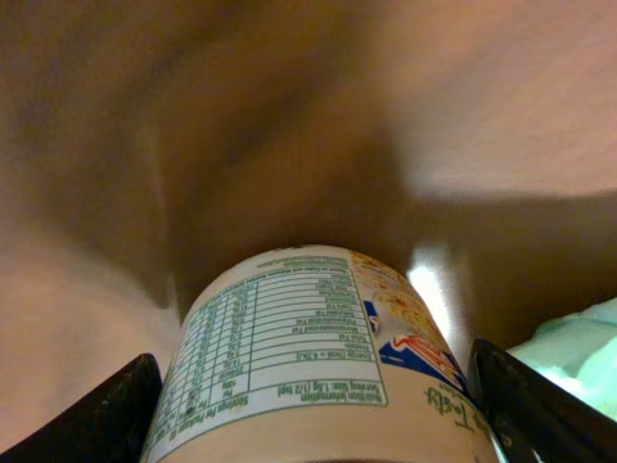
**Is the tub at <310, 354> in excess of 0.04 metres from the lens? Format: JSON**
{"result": true}

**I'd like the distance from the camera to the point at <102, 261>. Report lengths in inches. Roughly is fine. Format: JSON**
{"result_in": 4}

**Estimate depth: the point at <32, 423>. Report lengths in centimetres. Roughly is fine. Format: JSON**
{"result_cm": 12}

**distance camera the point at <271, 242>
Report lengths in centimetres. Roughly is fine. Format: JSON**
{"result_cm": 10}

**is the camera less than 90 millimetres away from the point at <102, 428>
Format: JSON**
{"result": true}

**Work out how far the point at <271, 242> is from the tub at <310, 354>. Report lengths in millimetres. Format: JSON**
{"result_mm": 40}

